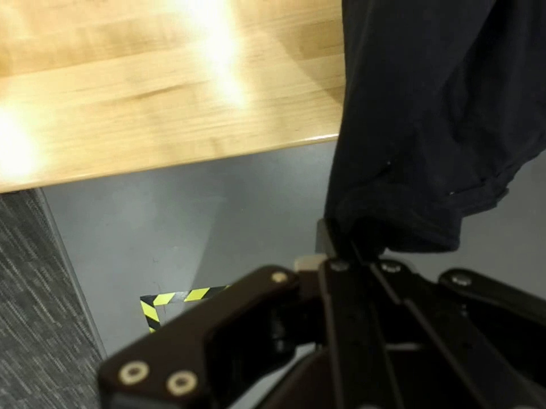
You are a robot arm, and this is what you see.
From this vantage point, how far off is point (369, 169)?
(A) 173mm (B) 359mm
A
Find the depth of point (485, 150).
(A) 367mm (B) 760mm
A
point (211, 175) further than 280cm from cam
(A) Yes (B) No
B
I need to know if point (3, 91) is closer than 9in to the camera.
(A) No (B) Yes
A
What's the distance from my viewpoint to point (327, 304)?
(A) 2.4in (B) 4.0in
B
